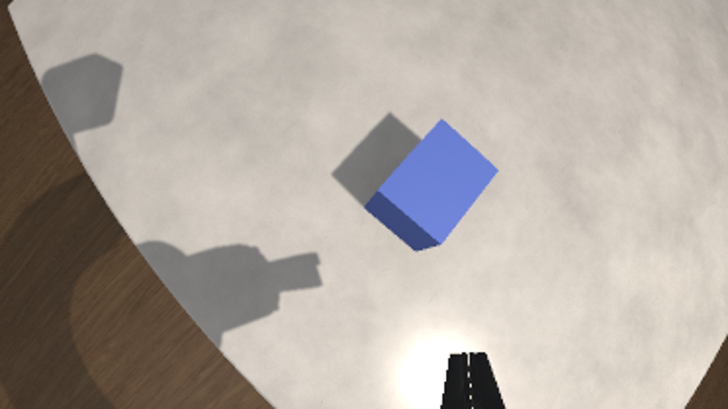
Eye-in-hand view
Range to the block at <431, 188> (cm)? 23.6cm
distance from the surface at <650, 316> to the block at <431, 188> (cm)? 25.6cm
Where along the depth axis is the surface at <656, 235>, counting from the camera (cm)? 32.2cm
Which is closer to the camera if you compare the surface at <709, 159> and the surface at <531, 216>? the surface at <531, 216>
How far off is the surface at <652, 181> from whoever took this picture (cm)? 33.2cm
